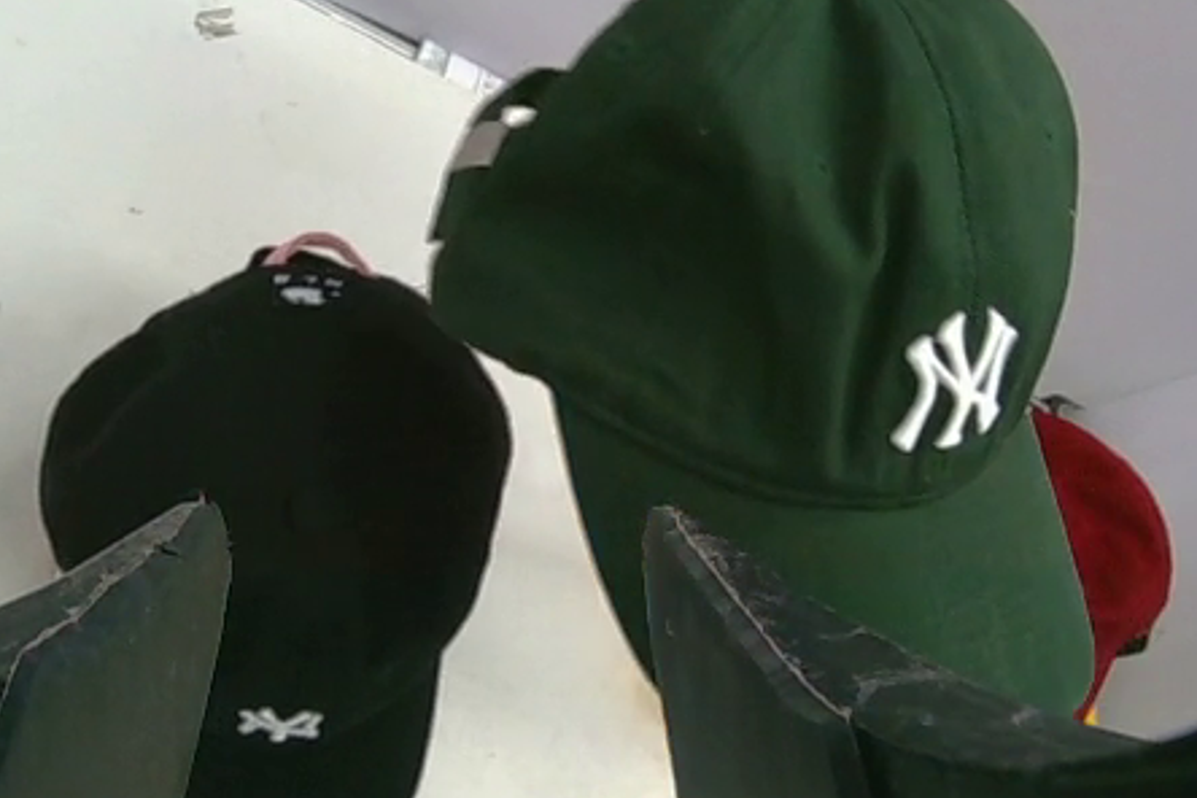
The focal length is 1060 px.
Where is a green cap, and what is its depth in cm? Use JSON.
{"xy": [769, 233], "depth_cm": 25.3}
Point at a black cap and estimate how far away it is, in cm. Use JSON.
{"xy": [303, 394], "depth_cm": 37.0}
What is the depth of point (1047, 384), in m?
1.028
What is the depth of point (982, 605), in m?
0.285
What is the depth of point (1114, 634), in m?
0.724
